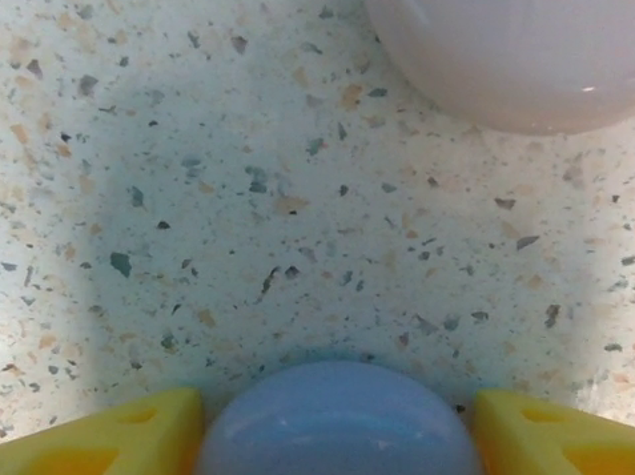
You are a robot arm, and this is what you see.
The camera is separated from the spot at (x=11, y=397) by 0.095 metres.
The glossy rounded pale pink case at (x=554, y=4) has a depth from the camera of 0.056 metres.
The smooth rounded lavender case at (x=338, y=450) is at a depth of 0.076 metres.
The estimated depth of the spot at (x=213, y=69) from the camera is 0.078 metres.
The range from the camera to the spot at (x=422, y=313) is 0.088 metres.
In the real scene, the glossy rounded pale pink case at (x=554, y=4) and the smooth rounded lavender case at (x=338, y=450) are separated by 0.064 metres, point to point.
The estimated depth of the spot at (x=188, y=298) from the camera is 0.088 metres.
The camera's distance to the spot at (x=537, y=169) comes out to 0.080 metres.
